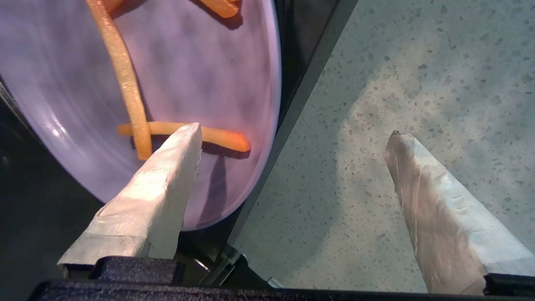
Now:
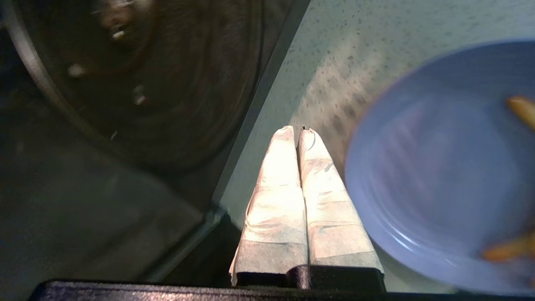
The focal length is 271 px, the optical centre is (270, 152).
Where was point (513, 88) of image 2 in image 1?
out of view
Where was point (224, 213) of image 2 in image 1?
[239, 256]
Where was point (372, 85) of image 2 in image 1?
[455, 108]
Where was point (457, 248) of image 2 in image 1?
out of view
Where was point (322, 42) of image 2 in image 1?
[377, 44]
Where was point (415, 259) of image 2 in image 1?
out of view
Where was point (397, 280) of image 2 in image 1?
out of view
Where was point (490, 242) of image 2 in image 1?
out of view
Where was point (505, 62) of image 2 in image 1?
out of view
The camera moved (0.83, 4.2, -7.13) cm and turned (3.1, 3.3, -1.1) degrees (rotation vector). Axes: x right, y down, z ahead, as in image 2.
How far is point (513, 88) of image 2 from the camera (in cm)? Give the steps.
Same point in image 1: out of view, so can't triangulate
Depth by eye ≈ 17.5 cm
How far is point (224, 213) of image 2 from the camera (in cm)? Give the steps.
Same point in image 1: (239, 256)
Lens distortion: small
Corrected for the turn = (239, 256) rotated by (-3.1, -3.3, 1.1) degrees = (220, 273)
Shift in y = 273 - 213 = 60 px
Pixels from centre = 273 - 152 = 121 px
Depth = (focal length · move down - pixels from centre · move ahead) / shift = (271 · 4.2 - 121 · (-7.13)) / 60 = (1138.2 - (-862.73)) / 60 = 2000.93 / 60 = 33.3 cm
